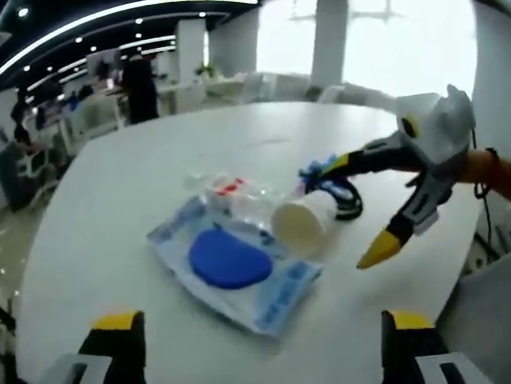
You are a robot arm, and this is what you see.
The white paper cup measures 6.1 cm across.
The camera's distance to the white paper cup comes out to 24.1 cm.
